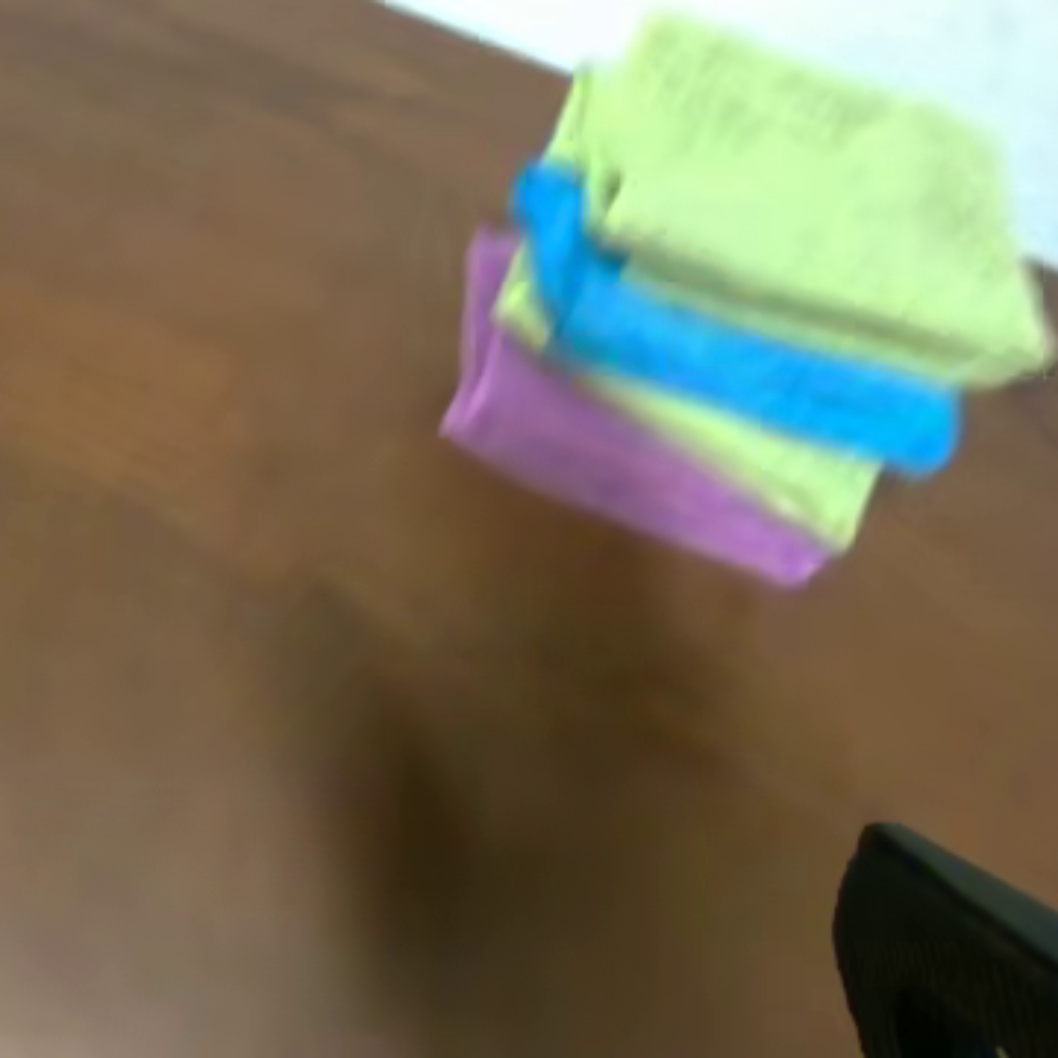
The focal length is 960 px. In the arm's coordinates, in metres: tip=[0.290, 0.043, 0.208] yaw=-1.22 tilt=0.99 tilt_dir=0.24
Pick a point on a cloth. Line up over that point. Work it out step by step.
Cloth: at (850, 407)
Spot straight below the gripper: (264, 1013)
Offset right in the picture: about 0.181 m
Offset up in the picture: about 0.182 m
Picture right, in the arm's axes = (cos(yaw), sin(yaw)) = (cos(-1.22), sin(-1.22)) = (0.344, -0.939)
Picture up, in the arm's axes = (-sin(yaw), cos(yaw)) = (0.939, 0.344)
Move = offset right * picture right + offset up * picture up = 0.181 * (0.344, -0.939) + 0.182 * (0.939, 0.344) = (0.233, -0.107) m
Goal = tip + move = (0.290, 0.043) + (0.233, -0.107) = (0.523, -0.064) m
Distance to move = sqrt(0.233^2 + (-0.107)^2) = 0.256 m
Lined up before the move (within 0.02 m)? 0.256 >= 0.02, so no
